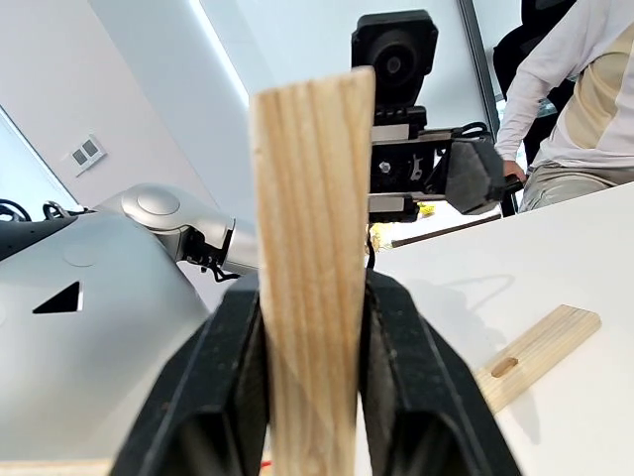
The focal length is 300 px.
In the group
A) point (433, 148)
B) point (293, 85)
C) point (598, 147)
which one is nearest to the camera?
point (293, 85)

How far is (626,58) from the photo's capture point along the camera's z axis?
30.01 inches

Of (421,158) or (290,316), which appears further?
(421,158)

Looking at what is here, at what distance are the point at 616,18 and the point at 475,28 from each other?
0.478 metres

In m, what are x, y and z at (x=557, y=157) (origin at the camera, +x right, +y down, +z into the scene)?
(0.715, -0.294, 0.894)

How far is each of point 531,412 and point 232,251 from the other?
0.332 m

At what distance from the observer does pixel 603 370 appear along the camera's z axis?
0.916ft

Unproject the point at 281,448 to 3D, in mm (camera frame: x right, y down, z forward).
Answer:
(-9, 50, 79)

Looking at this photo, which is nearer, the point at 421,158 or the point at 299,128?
the point at 299,128

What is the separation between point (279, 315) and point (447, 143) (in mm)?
143

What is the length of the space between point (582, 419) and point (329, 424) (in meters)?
0.302

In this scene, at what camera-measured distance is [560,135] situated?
89.6 centimetres

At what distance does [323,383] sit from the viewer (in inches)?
2.88

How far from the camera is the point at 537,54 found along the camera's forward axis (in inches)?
34.55

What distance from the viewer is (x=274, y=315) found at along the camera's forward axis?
0.070 metres

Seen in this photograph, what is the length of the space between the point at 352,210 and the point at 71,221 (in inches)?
10.93

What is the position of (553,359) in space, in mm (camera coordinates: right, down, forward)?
(238, 104, 302)

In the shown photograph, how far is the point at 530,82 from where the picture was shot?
90.3 cm

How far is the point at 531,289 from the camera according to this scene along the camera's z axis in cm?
40.0

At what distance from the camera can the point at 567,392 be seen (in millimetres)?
279

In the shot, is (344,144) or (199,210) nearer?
(344,144)

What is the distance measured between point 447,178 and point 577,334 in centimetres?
27.3

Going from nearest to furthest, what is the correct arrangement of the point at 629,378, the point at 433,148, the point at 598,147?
the point at 433,148, the point at 629,378, the point at 598,147
